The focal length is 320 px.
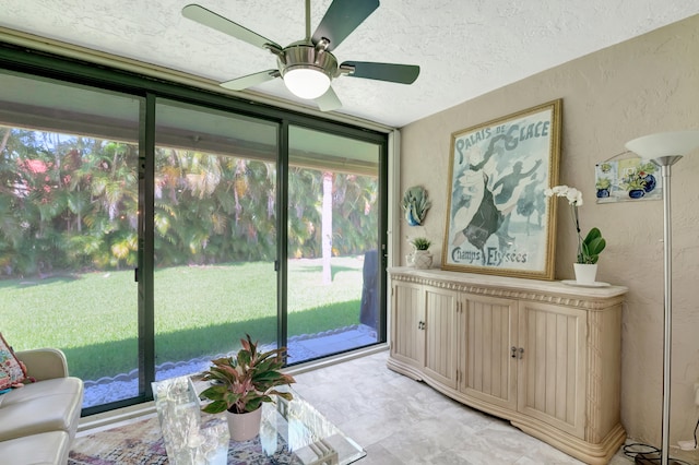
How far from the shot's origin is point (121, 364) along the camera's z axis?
2.38m

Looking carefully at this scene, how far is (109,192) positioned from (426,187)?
2818 millimetres

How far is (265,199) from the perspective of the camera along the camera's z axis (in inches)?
117

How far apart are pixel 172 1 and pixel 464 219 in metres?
2.60

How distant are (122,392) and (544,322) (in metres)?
3.04

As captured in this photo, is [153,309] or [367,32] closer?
[367,32]

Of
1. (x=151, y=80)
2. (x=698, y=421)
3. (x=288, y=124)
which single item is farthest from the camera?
(x=288, y=124)

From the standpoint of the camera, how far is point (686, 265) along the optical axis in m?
1.85

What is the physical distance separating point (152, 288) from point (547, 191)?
302cm

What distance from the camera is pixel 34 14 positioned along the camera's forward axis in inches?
71.9

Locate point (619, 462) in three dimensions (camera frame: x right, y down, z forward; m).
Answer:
(1.58, 1.34, 1.84)

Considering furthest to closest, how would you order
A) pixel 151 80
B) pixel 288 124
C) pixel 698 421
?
pixel 288 124 → pixel 151 80 → pixel 698 421

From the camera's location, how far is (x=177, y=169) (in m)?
2.58

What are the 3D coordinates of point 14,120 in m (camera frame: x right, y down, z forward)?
(-2.21, -0.74, 2.08)

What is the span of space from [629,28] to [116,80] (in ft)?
11.3

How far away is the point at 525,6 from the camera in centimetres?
173

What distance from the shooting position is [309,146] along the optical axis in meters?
3.31

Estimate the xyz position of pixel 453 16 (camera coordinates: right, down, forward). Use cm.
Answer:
(60, -125, 182)

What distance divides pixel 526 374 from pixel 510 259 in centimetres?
84

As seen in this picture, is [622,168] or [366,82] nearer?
[622,168]

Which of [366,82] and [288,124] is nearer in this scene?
[366,82]

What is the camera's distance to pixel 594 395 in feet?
5.98

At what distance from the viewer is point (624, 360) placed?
2.06 m
